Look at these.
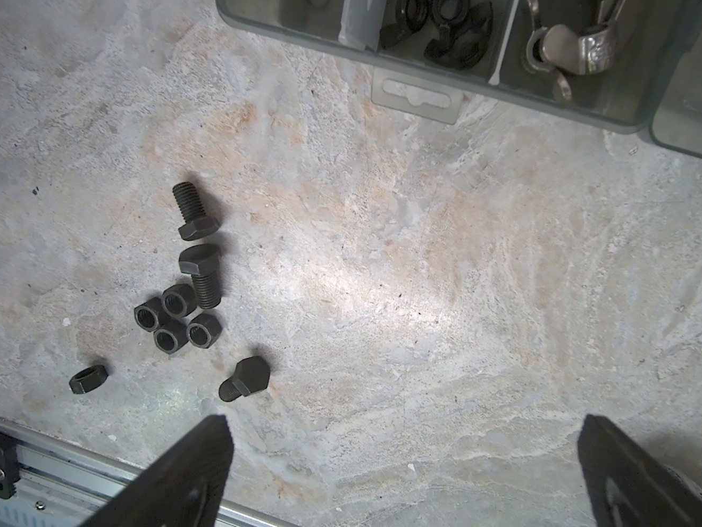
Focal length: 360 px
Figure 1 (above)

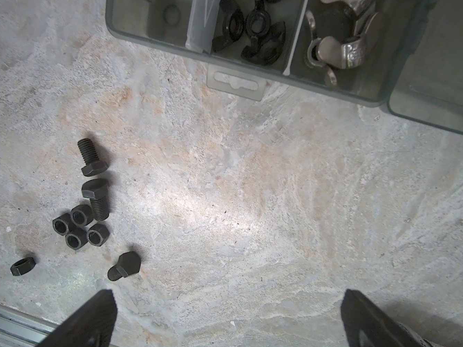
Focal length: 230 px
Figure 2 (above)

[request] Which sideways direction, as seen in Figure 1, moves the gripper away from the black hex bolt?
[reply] right
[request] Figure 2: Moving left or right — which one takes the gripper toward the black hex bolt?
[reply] left
